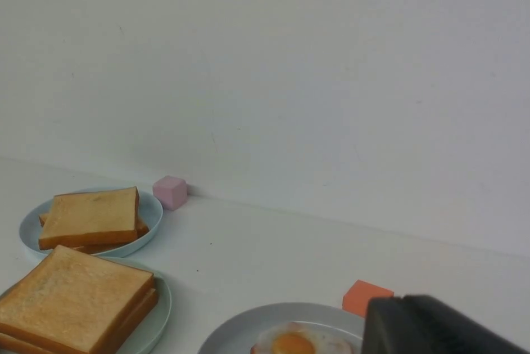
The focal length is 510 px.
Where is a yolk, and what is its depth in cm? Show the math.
Pixel: (293, 349)
Endpoints: (271, 350), (314, 350)
Size in pixels = 314 - 271 = 43 px
Actual size ~ 3.7 cm
Depth = focal length * actual size / size in pixels = 510 * 3.7 / 43 = 43.9 cm
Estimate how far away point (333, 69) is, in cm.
57.7
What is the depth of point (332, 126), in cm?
60.9
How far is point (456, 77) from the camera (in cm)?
52.2
